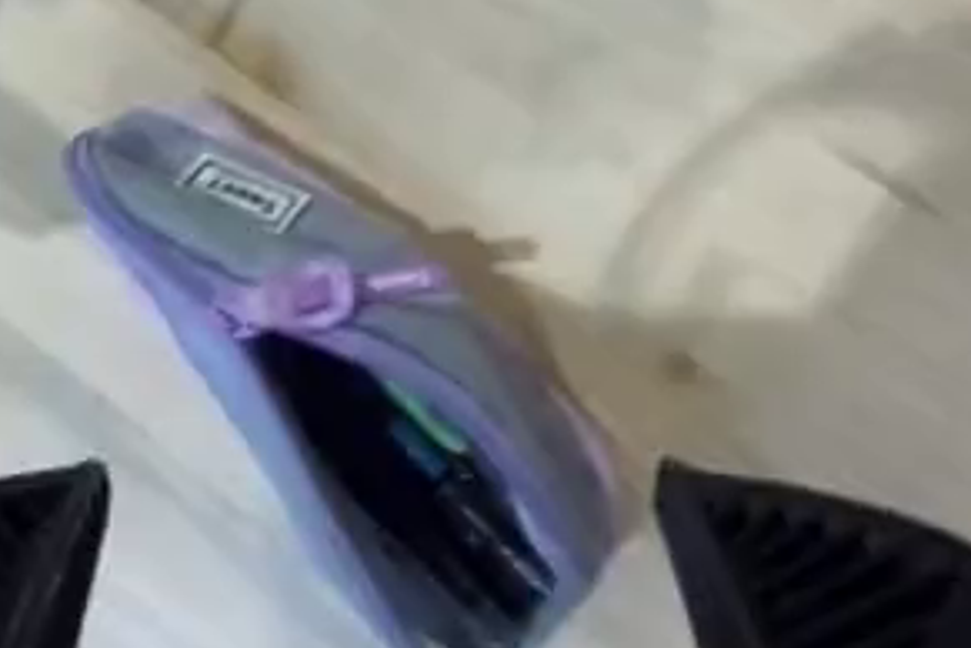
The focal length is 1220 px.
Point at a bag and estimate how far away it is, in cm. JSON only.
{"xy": [225, 238], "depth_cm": 35.6}
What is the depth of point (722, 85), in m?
0.38
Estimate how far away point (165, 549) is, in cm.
48.5
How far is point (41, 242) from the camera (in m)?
0.48
